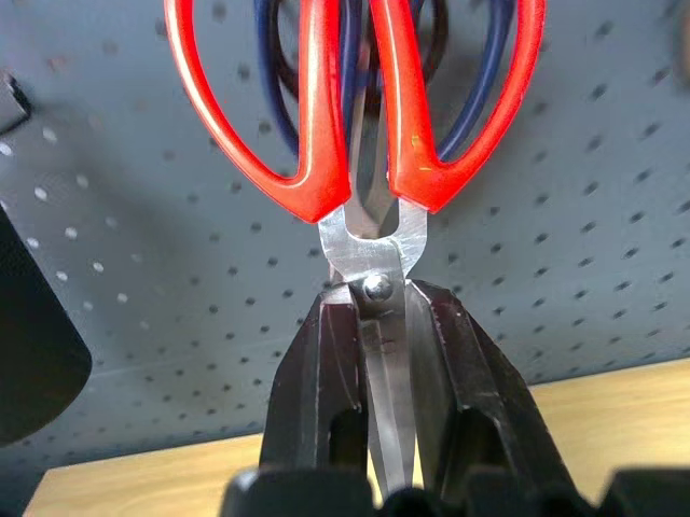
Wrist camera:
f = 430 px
Q: How far does pixel (228, 99) lie from the point of view of this shot? Measure in cm. Just the number.
A: 18.5
Q: Is pixel (350, 367) or pixel (547, 374) the nearer one?
A: pixel (350, 367)
Q: i need the depth for pixel (41, 39)
Measure in cm. Just the number.
A: 17.3
Q: What distance separates pixel (562, 152) from the camera? Measure in cm. Just the number.
A: 19.8
Q: Let me know the depth of pixel (258, 278). Measure in cm. Just the number.
A: 24.8
Q: Tell me how far into the scene pixel (515, 302) sits, measured from the camera. Measure in cm. Just the number.
A: 25.8
Q: Please estimate how far pixel (350, 367) lies from pixel (228, 99). Measure in cm. Just the number.
A: 15.4
Q: What distance separates pixel (41, 39) from pixel (258, 278)? Measure in cm. Just the number.
A: 14.7
